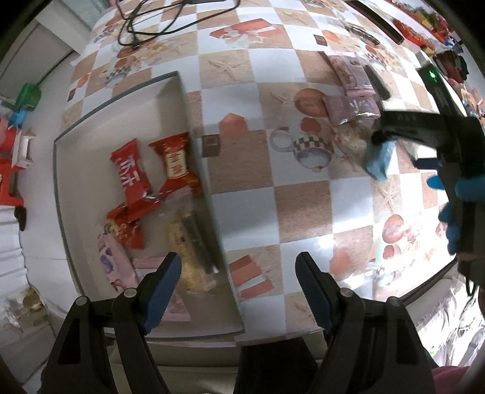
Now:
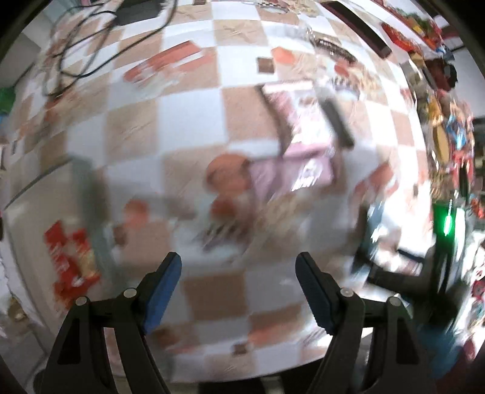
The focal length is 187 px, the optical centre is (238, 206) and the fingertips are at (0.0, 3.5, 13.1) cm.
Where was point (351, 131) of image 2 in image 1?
[385, 88]
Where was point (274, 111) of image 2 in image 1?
[334, 67]
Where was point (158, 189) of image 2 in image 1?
[254, 107]
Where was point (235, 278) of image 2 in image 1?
[323, 184]
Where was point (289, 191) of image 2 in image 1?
[354, 119]
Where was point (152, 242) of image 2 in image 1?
[249, 148]
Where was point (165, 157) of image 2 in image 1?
[259, 86]
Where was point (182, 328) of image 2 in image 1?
[267, 250]
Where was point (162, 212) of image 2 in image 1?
[259, 124]
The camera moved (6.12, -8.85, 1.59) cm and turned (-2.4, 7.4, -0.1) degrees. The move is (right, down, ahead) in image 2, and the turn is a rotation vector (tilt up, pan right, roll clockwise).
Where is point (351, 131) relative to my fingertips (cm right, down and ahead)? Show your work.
Same point in image 1: (385, 88)
Lens distortion: too large to triangulate
Estimated depth: about 15.1 cm
Right of the camera: about 11.3 cm
Down from the camera: about -7.6 cm
From the fingertips = (right, down, depth) - fingertips = (11.3, -7.6, 15.1) - (0.0, 3.5, 13.1) = (11.3, -11.1, 2.0) cm
Between the fingers? no
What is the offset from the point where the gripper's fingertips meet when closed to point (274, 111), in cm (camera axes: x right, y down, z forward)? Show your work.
Same point in image 1: (334, 67)
Lens distortion: too large to triangulate
Estimated depth: about 14.1 cm
Right of the camera: about 3.1 cm
Down from the camera: about -8.1 cm
From the fingertips = (right, down, depth) - fingertips = (3.1, -8.1, 14.1) - (0.0, 3.5, 13.1) = (3.1, -11.6, 1.0) cm
Between the fingers? no
